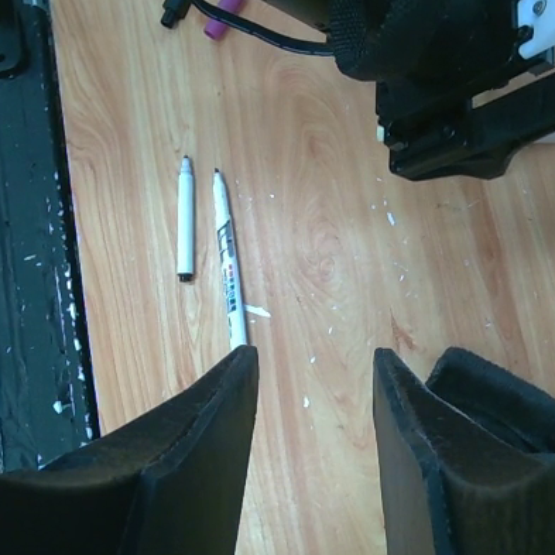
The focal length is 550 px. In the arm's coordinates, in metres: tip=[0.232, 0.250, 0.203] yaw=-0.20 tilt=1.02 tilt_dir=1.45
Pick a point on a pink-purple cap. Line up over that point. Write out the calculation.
Pink-purple cap: at (230, 3)
Where the gripper would land: (361, 369)
Error right in the picture ~ -0.089 m
Error up in the picture ~ 0.247 m
Picture right, in the arm's axes = (cos(yaw), sin(yaw)) = (cos(-0.20), sin(-0.20)) = (0.980, -0.199)
Picture up, in the arm's axes = (-sin(yaw), cos(yaw)) = (0.199, 0.980)
Move = error right * picture right + error up * picture up = -0.089 * (0.980, -0.199) + 0.247 * (0.199, 0.980) = (-0.038, 0.260) m
New position = tip + move = (0.232, 0.250) + (-0.038, 0.260) = (0.194, 0.510) m
Length of the move = sqrt((-0.038)**2 + 0.260**2) = 0.263 m
Lined up before moving (within 0.02 m)? 0.263 >= 0.02, so no
